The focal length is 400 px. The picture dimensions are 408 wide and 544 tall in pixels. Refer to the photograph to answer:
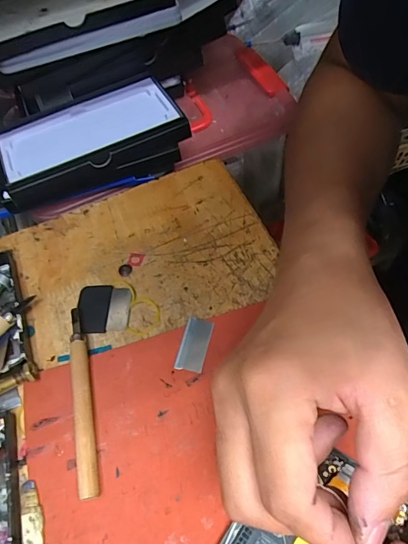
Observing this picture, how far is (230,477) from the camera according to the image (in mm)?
160

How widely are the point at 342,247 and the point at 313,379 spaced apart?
80mm

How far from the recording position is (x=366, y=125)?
0.941 feet

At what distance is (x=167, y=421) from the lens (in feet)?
0.802

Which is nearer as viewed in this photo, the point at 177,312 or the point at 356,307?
the point at 356,307

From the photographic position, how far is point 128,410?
0.249 m

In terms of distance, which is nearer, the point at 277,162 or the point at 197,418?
the point at 197,418

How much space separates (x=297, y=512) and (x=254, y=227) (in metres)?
0.221

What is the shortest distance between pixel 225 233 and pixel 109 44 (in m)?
0.213

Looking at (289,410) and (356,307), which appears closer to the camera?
(289,410)

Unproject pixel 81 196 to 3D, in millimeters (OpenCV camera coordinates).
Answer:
(-117, -72, 387)

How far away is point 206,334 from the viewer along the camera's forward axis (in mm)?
274

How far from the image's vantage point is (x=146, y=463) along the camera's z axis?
23.2 cm

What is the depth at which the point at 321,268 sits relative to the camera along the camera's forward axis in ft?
0.638

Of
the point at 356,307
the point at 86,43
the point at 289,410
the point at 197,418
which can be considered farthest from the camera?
the point at 86,43

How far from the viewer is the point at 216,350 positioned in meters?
0.267

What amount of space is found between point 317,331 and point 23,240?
0.272 metres

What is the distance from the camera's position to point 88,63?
0.388 meters

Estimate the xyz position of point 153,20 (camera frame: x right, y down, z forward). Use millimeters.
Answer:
(-46, -226, 379)

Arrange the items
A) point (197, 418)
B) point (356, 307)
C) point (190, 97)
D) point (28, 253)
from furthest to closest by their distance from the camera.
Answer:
point (190, 97), point (28, 253), point (197, 418), point (356, 307)

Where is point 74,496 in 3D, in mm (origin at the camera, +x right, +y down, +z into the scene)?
(-76, 131, 225)

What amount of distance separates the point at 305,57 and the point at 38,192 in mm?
386

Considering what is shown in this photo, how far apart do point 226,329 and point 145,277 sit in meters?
0.079
